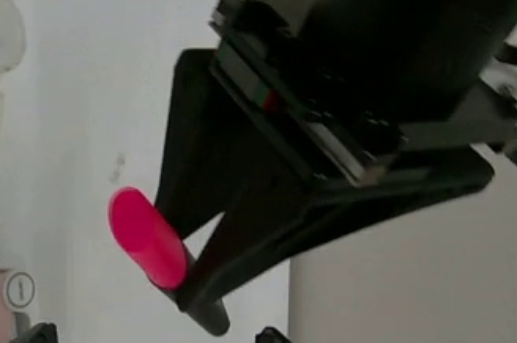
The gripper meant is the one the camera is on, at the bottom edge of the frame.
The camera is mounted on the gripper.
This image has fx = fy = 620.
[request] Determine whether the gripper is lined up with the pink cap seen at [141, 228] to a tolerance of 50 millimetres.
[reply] yep
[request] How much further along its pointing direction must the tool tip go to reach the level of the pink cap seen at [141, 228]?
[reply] 61 millimetres
